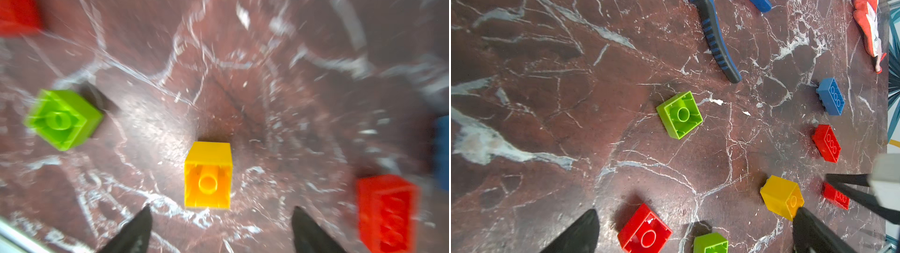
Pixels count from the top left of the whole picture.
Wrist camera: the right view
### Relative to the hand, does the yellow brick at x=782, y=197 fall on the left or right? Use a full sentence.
From the hand's current position, the yellow brick at x=782, y=197 is to the right.

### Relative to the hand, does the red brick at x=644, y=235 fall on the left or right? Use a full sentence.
From the hand's current position, the red brick at x=644, y=235 is to the left.

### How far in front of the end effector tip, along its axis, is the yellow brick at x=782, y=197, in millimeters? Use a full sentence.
Measured along the approach axis, the fingertips are short of the yellow brick at x=782, y=197 by 110 millimeters.

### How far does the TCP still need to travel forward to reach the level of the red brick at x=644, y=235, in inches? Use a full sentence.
The fingertips would draw even with the red brick at x=644, y=235 after a forward move of 1.7 inches.

